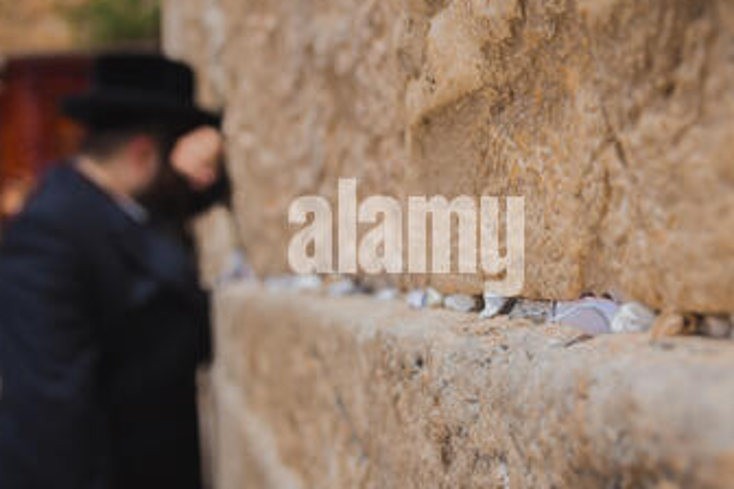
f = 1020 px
Measure longest side of the black hat at (138, 94). Use metres. Number only.
=> 0.34
What depth does the camera see the blurred man at (105, 339) at (metres)? Number only.
=> 2.18
